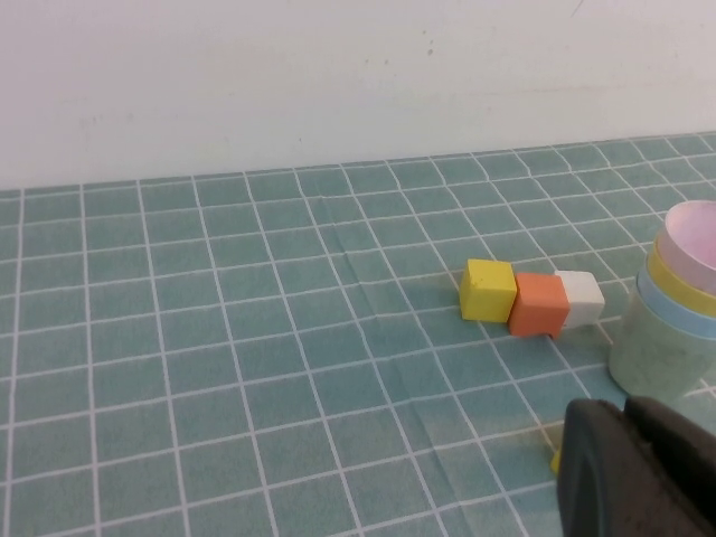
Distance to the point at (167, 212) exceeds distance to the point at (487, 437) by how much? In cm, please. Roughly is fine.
14 cm.
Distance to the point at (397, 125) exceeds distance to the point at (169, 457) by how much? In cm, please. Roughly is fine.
26 cm.
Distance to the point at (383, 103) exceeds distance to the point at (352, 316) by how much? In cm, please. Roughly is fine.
13 cm.
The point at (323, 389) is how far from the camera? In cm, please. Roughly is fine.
Approximately 48 cm.
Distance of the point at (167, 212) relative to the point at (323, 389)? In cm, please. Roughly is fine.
Somewhere around 24 cm.
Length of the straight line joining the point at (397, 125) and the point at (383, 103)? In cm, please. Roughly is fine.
The distance is about 3 cm.
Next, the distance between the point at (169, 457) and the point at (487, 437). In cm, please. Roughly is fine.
Roughly 21 cm in a straight line.
